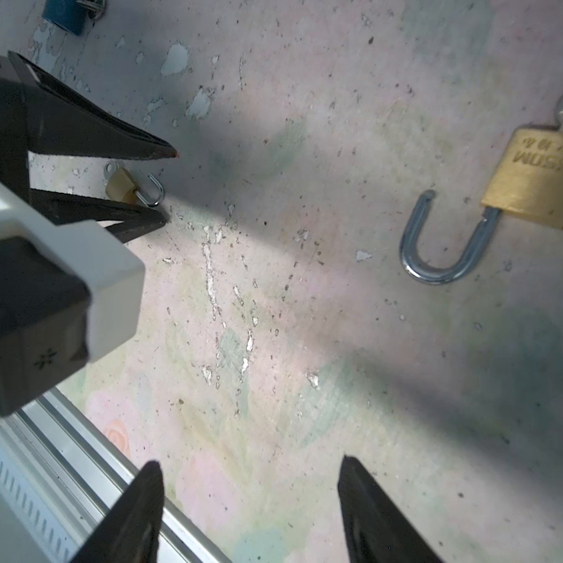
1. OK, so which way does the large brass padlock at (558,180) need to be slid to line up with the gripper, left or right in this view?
Left.
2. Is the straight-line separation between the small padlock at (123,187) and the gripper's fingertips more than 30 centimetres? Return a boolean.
False
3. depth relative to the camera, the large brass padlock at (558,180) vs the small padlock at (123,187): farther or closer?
Closer.
